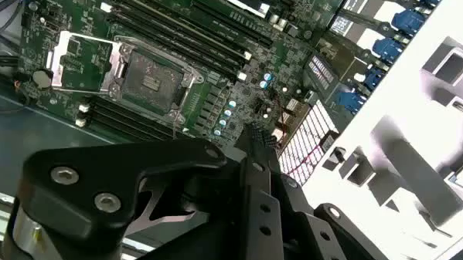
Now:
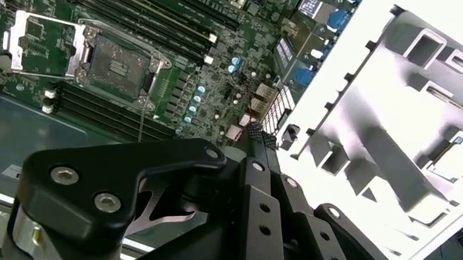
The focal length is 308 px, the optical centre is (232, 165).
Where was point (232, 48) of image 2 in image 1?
[264, 64]
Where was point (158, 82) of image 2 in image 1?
[190, 97]
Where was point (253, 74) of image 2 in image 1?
[284, 89]
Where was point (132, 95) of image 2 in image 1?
[164, 108]
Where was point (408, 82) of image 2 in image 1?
[433, 96]
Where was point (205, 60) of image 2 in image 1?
[239, 76]
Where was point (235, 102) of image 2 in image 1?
[265, 116]
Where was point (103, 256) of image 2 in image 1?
on the gripper
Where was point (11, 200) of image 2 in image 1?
hidden
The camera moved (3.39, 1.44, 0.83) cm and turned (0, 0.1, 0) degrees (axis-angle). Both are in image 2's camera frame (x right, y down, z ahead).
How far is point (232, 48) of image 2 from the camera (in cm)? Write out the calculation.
Same point in image 1: (264, 64)
Lens distortion: small
With the camera's turn undone = (264, 64) rotated by (0, -0.1, 0) degrees = (263, 64)
Disparity in x = 263 - 232 = 31 px
Pixels from centre = 263 - 232 = 31 px
Depth = (focal length * move right - pixels from centre * move ahead) / disparity = (308 * 3.39 - 31 * 0.83) / 31 = (1044.12 - 25.73) / 31 = 1018.39 / 31 = 32.9 cm
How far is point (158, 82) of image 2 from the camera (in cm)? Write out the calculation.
Same point in image 1: (190, 97)
Lens distortion: small
With the camera's turn undone = (190, 97) rotated by (0, -0.1, 0) degrees = (189, 97)
Disparity in x = 189 - 158 = 31 px
Pixels from centre = 189 - 232 = -43 px
Depth = (focal length * move right - pixels from centre * move ahead) / disparity = (308 * 3.39 - (-43) * 0.83) / 31 = (1044.12 - (-35.69)) / 31 = 1079.81 / 31 = 34.8 cm
